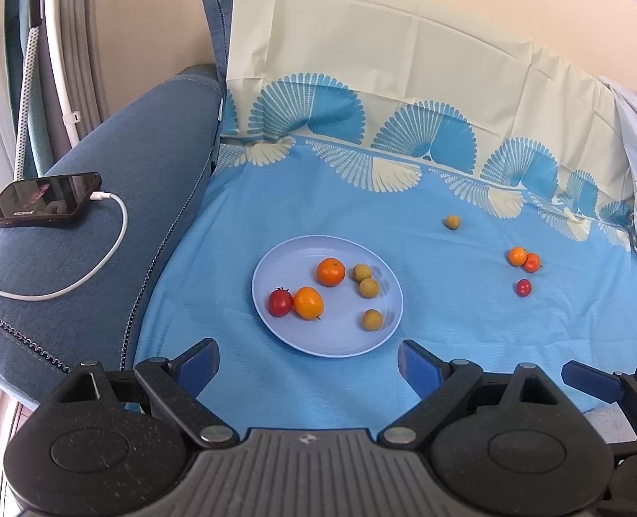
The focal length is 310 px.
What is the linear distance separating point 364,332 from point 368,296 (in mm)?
55

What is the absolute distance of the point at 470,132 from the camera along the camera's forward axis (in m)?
0.647

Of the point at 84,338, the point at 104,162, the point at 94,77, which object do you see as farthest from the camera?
the point at 94,77

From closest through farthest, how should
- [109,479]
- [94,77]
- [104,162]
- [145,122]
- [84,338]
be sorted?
[109,479] → [84,338] → [104,162] → [145,122] → [94,77]

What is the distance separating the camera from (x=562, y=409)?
0.056 meters

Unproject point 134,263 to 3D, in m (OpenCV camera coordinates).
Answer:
(-0.209, 0.004, 0.310)

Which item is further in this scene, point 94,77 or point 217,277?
point 94,77

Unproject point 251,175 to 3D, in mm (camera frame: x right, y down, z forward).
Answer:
(-124, -156, 563)

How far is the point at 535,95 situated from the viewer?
568 mm

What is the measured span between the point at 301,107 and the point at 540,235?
614mm

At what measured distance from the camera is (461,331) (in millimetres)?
398

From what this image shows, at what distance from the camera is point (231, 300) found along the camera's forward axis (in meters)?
0.372

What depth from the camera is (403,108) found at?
0.616 m

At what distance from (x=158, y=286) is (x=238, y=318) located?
108 millimetres

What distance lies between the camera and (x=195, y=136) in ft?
1.565

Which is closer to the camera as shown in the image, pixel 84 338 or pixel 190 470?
pixel 190 470

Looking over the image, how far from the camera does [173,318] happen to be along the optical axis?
335 millimetres

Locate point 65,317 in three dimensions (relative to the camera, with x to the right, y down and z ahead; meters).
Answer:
(-0.212, 0.048, 0.195)

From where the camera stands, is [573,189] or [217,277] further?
[573,189]

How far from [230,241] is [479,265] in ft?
1.373

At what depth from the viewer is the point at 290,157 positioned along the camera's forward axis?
618 mm

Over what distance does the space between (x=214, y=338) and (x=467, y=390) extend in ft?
1.011

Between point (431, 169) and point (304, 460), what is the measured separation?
72.1 cm
